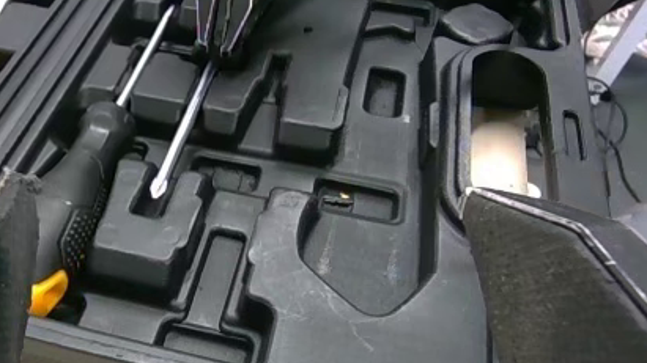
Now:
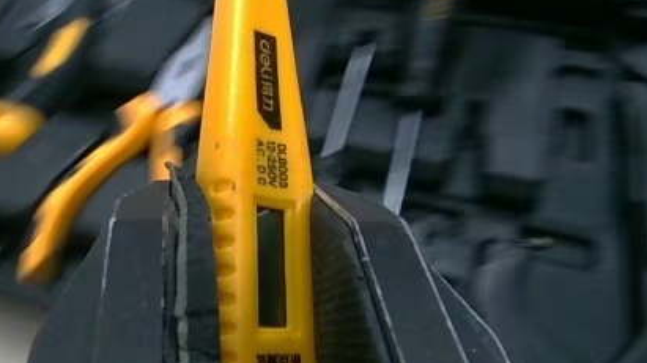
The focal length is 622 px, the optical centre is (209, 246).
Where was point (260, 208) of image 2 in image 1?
moved
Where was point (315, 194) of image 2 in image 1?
moved
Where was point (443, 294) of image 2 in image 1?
on the gripper
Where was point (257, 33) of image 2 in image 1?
moved
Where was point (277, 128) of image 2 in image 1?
moved
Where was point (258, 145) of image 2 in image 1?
moved
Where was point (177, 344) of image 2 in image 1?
on the gripper
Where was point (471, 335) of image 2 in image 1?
on the gripper
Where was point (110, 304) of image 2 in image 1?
on the gripper
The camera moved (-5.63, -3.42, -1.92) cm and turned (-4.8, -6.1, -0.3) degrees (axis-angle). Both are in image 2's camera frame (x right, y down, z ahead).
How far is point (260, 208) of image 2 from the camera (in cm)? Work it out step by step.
Same point in image 1: it moved, so can't triangulate
Estimated depth ≈ 8.7 cm
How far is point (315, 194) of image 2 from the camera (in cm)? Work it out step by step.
Same point in image 1: it moved, so can't triangulate
Estimated depth ≈ 9.1 cm
